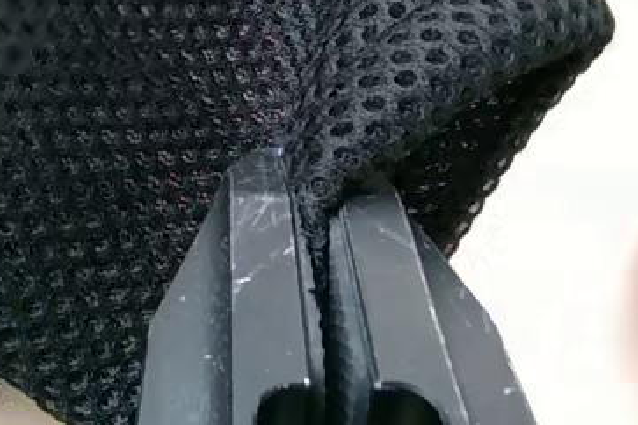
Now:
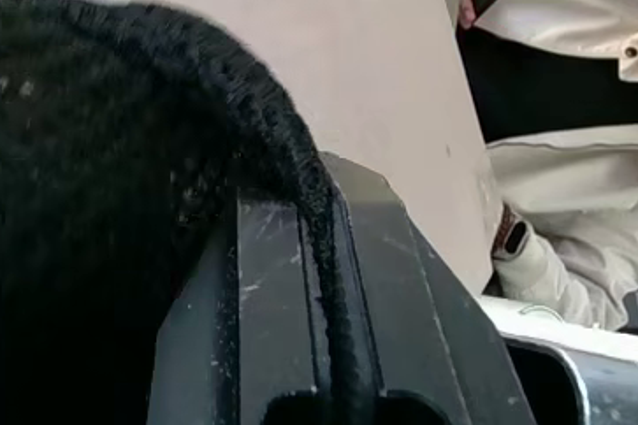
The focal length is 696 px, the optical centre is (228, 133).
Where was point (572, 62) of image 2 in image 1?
out of view
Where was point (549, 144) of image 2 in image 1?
out of view
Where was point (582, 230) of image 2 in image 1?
out of view
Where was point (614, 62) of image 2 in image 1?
out of view
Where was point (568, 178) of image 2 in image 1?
out of view
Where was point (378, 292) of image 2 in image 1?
on the gripper
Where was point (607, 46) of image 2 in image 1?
out of view
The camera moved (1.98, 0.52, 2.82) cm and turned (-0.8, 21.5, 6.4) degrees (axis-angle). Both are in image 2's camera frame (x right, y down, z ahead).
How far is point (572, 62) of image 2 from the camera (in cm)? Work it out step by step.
In image 1: out of view, so can't triangulate
Estimated depth ≈ 100.4 cm
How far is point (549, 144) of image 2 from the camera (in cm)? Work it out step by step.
In image 1: out of view, so can't triangulate
Estimated depth ≈ 101.9 cm
